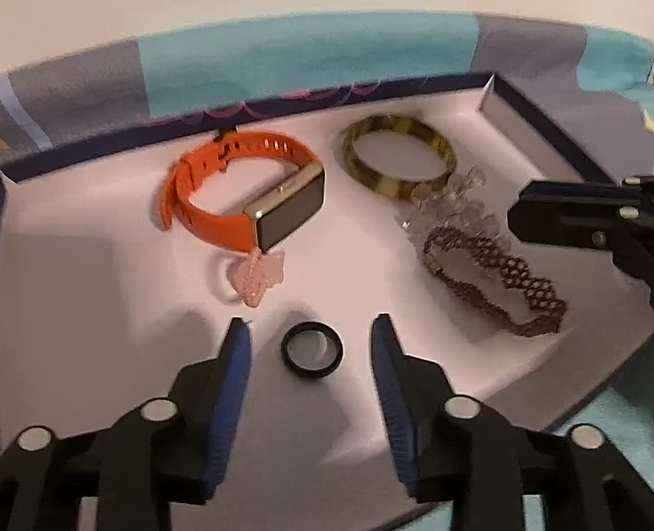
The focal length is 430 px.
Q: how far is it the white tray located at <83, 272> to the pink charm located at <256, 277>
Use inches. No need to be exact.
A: approx. 3 inches
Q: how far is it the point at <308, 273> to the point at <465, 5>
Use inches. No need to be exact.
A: approx. 11 inches
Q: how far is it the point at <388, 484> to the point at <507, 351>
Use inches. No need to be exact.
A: approx. 3 inches
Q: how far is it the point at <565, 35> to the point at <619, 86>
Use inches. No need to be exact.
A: approx. 6 inches
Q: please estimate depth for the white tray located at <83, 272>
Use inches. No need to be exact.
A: approx. 6 inches
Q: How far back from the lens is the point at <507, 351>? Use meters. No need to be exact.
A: approx. 0.16 meters
